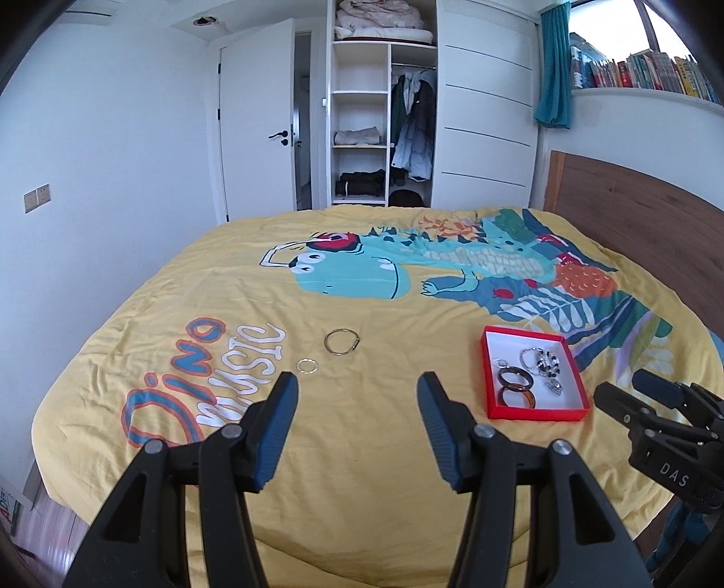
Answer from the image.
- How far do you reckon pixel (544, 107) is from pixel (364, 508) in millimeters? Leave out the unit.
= 1958
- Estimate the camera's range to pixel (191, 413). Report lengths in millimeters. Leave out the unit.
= 369
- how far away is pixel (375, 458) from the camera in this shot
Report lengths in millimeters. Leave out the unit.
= 341
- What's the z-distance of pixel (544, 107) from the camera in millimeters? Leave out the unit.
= 1050
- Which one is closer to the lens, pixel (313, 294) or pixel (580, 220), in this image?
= pixel (313, 294)
